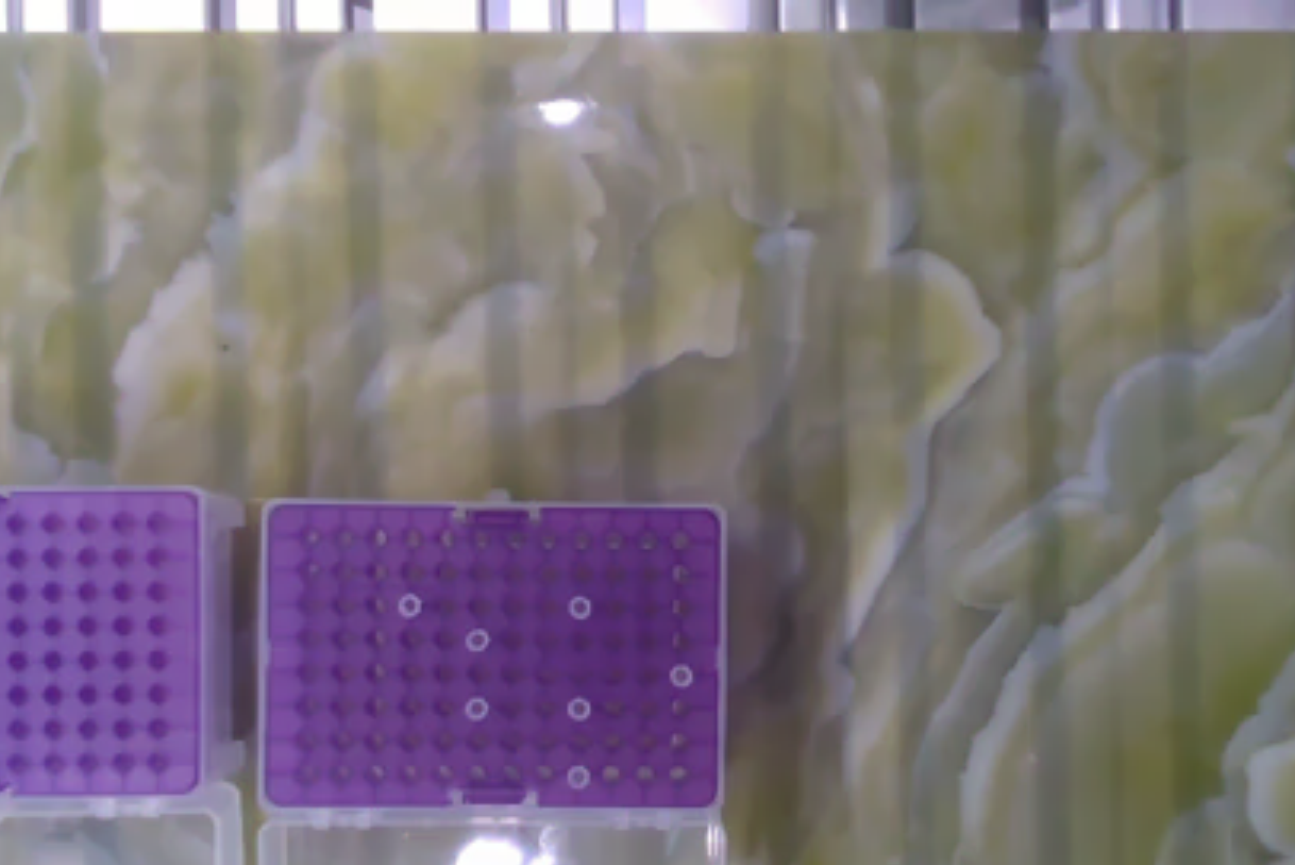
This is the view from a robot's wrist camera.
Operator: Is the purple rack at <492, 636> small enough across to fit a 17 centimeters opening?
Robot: yes
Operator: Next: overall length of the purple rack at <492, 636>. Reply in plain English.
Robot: In the real world, the longest dimension of the purple rack at <492, 636> is about 11.9 centimeters.
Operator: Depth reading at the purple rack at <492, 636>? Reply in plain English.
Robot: The purple rack at <492, 636> lies at roughly 37.5 centimeters from the camera.
